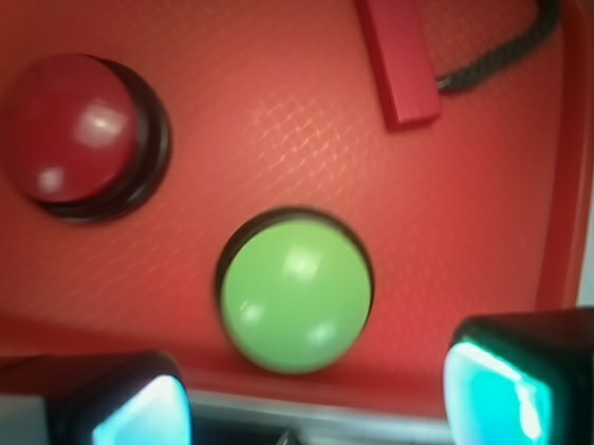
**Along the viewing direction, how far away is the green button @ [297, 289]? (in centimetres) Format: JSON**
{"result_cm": 16.4}

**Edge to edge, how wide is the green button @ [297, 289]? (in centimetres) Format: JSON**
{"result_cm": 7.4}

